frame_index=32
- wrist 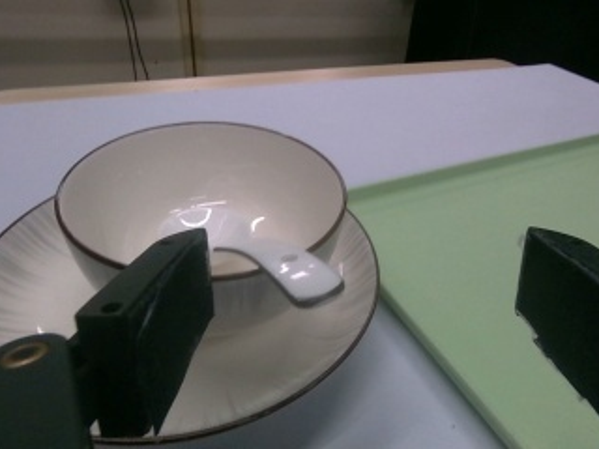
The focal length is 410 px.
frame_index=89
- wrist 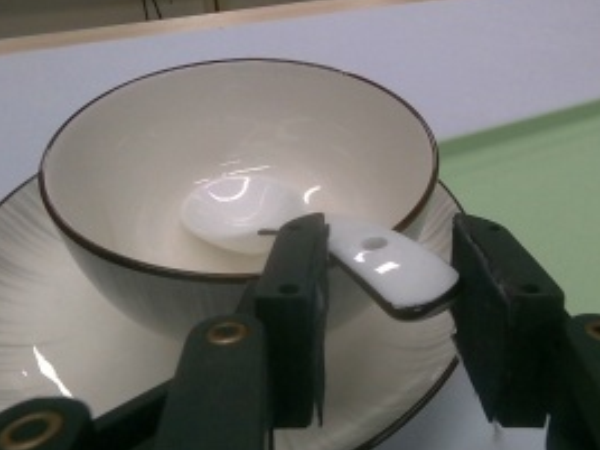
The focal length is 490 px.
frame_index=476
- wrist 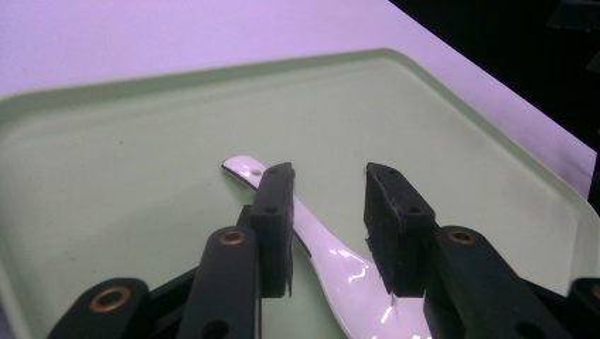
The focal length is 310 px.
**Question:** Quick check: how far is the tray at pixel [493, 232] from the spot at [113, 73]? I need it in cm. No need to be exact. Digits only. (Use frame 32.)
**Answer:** 137

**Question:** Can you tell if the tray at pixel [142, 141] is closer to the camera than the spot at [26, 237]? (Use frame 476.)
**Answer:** No

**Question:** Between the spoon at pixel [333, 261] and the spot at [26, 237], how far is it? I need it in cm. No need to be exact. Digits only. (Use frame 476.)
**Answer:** 12

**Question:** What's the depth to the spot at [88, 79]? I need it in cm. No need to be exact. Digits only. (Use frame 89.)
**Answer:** 34

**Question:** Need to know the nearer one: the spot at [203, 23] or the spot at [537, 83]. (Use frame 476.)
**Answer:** spot at [203, 23]

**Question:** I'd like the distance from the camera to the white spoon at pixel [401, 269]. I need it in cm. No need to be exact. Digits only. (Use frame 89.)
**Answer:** 8

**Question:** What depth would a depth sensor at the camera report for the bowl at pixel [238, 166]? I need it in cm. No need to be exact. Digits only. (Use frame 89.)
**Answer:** 20

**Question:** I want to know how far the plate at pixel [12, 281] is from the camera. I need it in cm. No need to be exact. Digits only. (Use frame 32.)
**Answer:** 19

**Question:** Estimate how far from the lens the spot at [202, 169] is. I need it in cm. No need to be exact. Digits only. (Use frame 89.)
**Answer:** 20

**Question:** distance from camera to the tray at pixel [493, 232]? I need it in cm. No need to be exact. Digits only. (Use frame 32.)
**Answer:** 28

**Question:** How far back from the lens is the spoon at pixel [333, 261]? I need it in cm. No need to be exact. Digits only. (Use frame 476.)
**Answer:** 13

